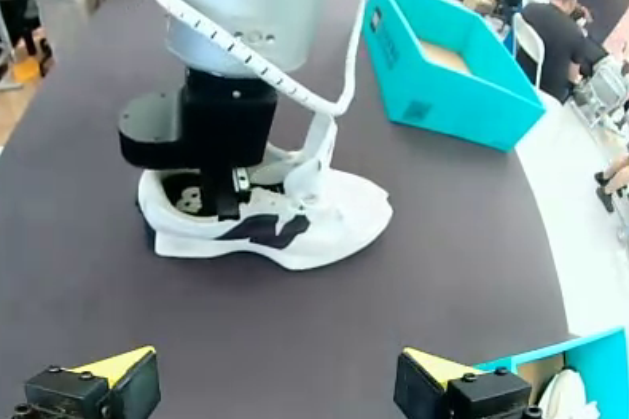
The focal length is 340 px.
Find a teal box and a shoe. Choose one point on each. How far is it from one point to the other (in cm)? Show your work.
Teal box: pixel (488, 104), depth ≈ 46.7 cm
Shoe: pixel (304, 231), depth ≈ 35.6 cm
Offset in the image plane ≈ 39.8 cm
Depth offset = 46.7 − 35.6 = 11.1 cm
Distance = √(offset in the image plane² + depth offset²) = √(39.8² + 11.1²) = 41.3 cm
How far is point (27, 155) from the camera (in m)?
0.398
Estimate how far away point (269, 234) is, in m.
0.347
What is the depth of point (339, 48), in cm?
62.1
